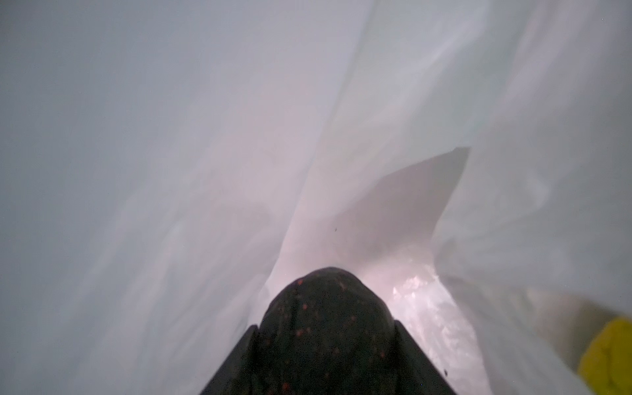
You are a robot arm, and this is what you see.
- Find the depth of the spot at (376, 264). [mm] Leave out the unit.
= 171
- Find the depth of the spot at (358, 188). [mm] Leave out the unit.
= 176
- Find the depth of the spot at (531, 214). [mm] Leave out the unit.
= 124
